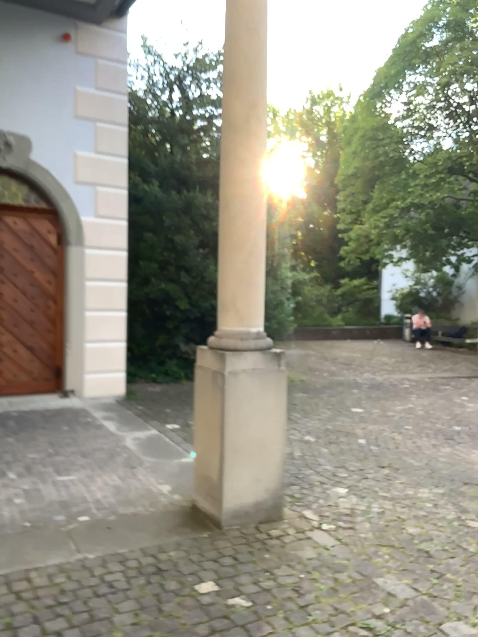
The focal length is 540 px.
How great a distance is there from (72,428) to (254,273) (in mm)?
2543

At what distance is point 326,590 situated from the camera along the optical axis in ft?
7.86

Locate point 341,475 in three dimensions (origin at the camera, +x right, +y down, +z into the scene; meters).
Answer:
(0.77, 1.23, 4.03)

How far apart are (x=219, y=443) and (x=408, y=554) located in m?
1.15

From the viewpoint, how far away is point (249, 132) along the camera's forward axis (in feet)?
9.86

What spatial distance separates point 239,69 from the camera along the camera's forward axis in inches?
119

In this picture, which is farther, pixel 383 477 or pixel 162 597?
pixel 383 477

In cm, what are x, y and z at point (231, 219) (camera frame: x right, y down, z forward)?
(-4, -52, 303)

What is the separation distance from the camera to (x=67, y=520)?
2926 mm

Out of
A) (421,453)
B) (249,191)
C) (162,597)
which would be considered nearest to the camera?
(162,597)

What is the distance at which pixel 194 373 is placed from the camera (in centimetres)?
315

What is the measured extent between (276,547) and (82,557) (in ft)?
3.16

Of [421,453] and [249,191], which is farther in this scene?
[421,453]

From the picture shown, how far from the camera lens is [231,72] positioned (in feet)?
10.0

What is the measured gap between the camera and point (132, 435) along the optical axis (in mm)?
4590

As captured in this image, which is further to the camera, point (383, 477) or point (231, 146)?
point (383, 477)

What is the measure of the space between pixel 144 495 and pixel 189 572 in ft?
3.11

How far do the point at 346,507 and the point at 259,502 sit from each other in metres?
0.64

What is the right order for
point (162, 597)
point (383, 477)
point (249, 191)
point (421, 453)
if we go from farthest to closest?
1. point (421, 453)
2. point (383, 477)
3. point (249, 191)
4. point (162, 597)

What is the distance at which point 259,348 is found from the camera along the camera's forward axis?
3.05m

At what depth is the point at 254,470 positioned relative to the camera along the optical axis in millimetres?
3066

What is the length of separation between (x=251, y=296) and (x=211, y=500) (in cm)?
118

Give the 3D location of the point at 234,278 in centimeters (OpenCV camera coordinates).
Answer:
(-2, -19, 304)
